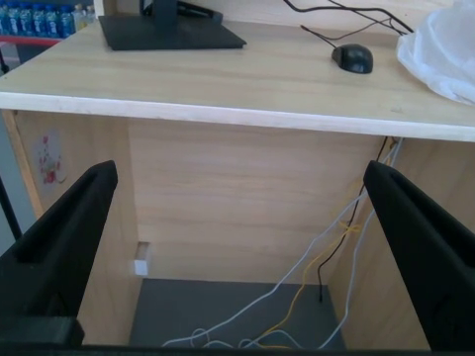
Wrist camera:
I'd like to know the width of the mouse @ (352, 55). Give it in m. Number only. 0.060
How much distance separates the camera from the mouse @ (352, 55), in m? Number only. 0.497
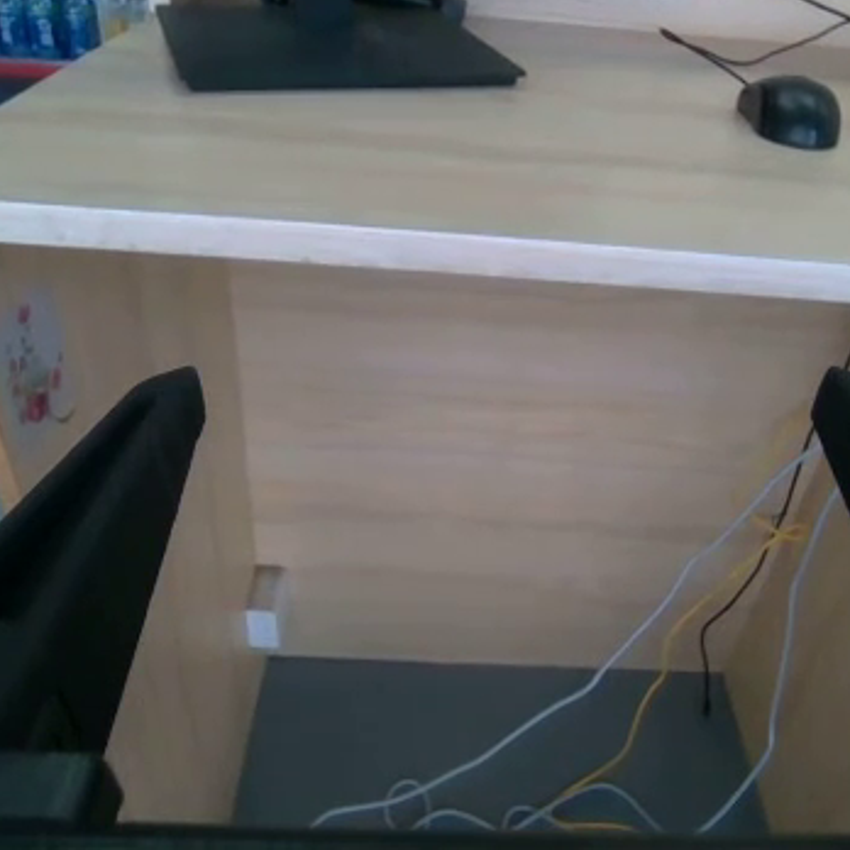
How much distance separates the camera from the mouse @ (790, 108), in m? Number only. 0.491
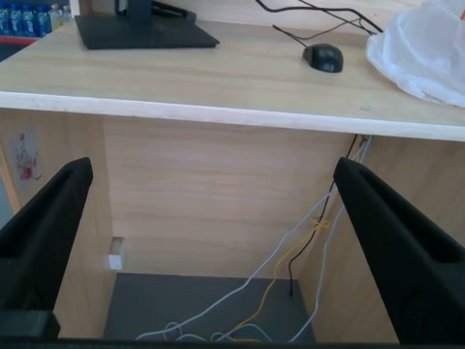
How much distance separates the camera from the bag @ (435, 53), in m? Number only. 0.413
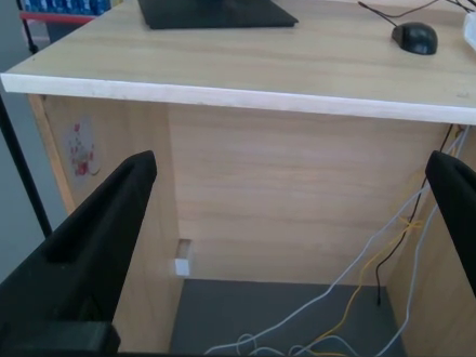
How much distance separates the camera from the mouse @ (413, 35), in m? Number only. 0.494
